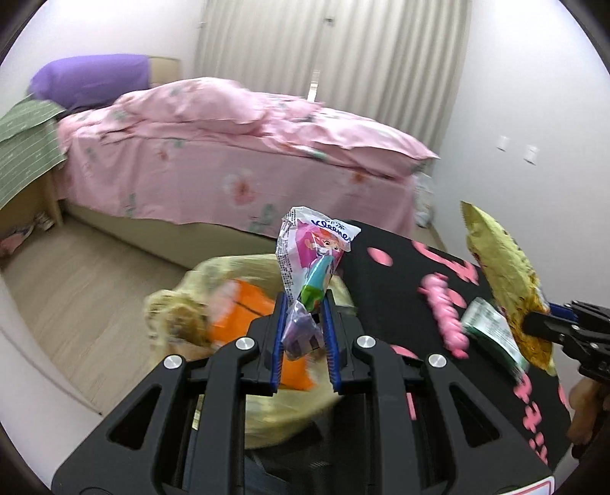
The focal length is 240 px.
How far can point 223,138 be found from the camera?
582mm

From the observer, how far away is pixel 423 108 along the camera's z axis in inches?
70.94

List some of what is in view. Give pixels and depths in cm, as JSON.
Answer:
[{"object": "yellow trash bag", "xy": [175, 312], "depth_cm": 22.0}, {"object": "pink tissue wrapper", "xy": [310, 251], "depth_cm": 12.2}, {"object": "orange packet", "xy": [244, 308], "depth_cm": 23.4}]

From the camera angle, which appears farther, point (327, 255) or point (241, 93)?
point (241, 93)

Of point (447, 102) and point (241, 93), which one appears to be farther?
point (447, 102)

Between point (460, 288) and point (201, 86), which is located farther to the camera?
point (201, 86)

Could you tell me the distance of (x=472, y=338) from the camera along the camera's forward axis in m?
0.262

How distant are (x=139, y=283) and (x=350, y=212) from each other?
85.8cm

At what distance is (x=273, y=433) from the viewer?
0.538 feet

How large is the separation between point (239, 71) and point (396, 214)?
2366 mm

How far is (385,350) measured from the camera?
0.072 m

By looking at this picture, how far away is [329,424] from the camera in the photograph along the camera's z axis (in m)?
0.181

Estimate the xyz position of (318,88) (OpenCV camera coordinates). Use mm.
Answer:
(158, -1508, 1925)

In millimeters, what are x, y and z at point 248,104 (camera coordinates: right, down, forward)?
(-137, -350, 508)

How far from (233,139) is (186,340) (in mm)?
536

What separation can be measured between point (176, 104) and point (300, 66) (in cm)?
188.6

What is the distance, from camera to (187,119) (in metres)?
0.551

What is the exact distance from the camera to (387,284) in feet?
1.083
